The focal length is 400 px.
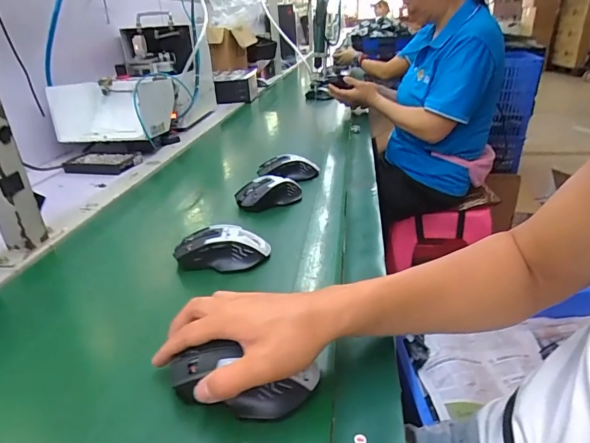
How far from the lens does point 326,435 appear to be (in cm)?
28.9

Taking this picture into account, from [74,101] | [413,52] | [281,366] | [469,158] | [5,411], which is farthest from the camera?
[413,52]

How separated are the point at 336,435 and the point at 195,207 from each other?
498mm

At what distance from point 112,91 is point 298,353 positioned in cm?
100.5

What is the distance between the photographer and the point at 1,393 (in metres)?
0.368

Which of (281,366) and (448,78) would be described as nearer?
(281,366)

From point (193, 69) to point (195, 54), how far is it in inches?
2.34

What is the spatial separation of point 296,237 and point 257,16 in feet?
6.243

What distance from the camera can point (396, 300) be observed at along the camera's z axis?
325 millimetres

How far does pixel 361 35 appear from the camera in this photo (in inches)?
102.05

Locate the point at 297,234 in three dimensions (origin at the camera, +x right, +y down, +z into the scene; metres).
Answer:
(0.004, 0.021, 0.639)

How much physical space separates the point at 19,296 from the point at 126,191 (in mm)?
304

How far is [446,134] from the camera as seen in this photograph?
107.1 cm

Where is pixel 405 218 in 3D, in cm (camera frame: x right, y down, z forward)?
(32.5, -1.0, 119.5)

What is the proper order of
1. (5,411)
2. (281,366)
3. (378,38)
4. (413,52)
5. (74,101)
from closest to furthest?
(281,366), (5,411), (74,101), (413,52), (378,38)

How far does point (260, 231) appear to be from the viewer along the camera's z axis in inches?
24.72

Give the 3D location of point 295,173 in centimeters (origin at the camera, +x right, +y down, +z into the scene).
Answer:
(0.0, -8.9, 75.2)

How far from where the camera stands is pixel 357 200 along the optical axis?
668 mm

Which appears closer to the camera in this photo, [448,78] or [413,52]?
[448,78]

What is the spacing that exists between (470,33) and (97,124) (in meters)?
0.937

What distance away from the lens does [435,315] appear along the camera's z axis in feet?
1.131

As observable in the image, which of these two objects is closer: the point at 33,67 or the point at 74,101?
the point at 74,101

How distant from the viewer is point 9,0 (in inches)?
39.64
